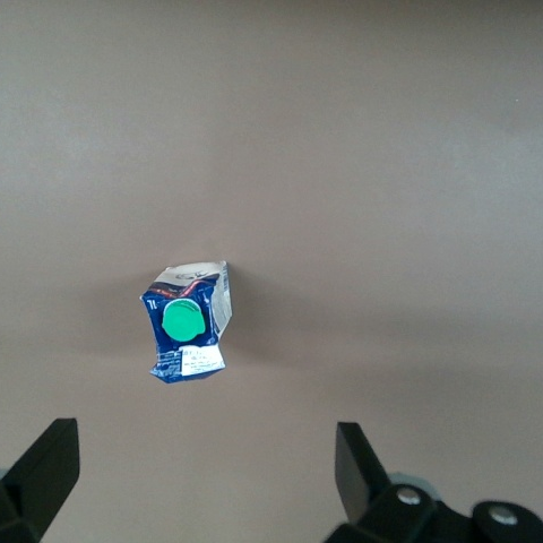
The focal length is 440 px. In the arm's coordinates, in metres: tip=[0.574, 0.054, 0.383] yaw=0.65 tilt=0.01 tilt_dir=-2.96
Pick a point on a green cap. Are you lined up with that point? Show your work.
Green cap: pixel (183, 322)
Going straight down, the gripper lands at: (232, 286)
Error right in the picture ≈ -0.034 m
Error up in the picture ≈ 0.000 m
Picture right, in the arm's axes = (cos(yaw), sin(yaw)) = (cos(0.65), sin(0.65)) = (0.796, 0.605)
Picture up, in the arm's axes = (-sin(yaw), cos(yaw)) = (-0.605, 0.796)
Move = error right × picture right + error up × picture up = -0.034 × (0.796, 0.605) + 0.000 × (-0.605, 0.796) = (-0.027, -0.021) m
Target = tip + move = (0.574, 0.054) + (-0.027, -0.021) = (0.547, 0.033) m
Distance to move = √((-0.027)² + (-0.021)²) = 0.034 m
Lined up (within 0.02 m)? 0.034 ≥ 0.02, so no
